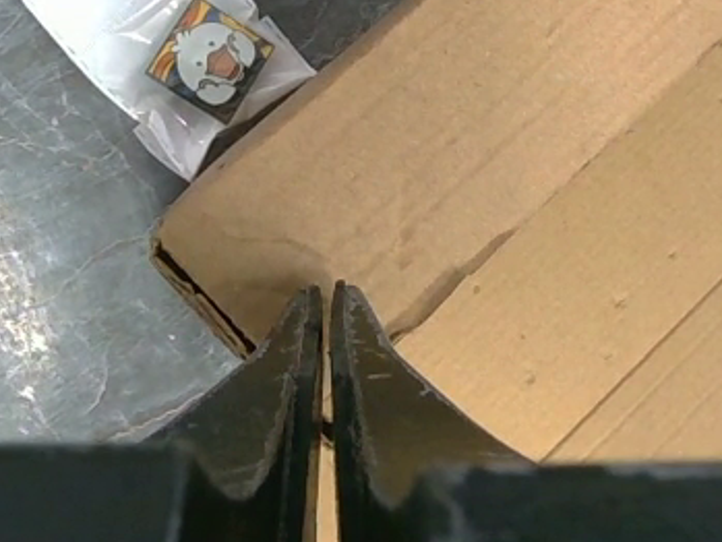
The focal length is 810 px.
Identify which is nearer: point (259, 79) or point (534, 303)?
point (259, 79)

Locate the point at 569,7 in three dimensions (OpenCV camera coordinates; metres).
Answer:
(0.041, -0.052, 0.156)

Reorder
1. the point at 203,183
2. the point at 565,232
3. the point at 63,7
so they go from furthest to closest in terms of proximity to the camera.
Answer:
the point at 565,232
the point at 63,7
the point at 203,183

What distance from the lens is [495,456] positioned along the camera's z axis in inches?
3.09

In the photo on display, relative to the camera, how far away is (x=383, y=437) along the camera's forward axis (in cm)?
8.4

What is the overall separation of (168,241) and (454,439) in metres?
0.077

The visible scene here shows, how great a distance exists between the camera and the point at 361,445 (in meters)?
0.081

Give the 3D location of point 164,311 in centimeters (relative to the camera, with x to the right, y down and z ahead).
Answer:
(-5.7, 1.1, 23.4)

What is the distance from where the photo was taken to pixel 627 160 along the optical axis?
26.0 cm

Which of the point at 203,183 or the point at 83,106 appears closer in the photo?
the point at 203,183

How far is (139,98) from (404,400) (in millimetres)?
155

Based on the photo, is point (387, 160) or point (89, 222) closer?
point (387, 160)

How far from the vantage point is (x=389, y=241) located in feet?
0.510

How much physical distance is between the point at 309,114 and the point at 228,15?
0.093 meters

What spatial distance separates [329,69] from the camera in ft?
0.500

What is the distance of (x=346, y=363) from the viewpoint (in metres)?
0.107

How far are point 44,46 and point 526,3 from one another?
0.133 meters

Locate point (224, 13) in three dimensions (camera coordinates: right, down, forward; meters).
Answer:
(-0.038, -0.071, 0.219)

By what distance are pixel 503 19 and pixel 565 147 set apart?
0.095 feet

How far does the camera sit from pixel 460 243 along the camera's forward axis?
0.160 metres

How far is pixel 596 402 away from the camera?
0.271m

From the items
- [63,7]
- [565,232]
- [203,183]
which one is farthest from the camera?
[565,232]

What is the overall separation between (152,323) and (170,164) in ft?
0.152
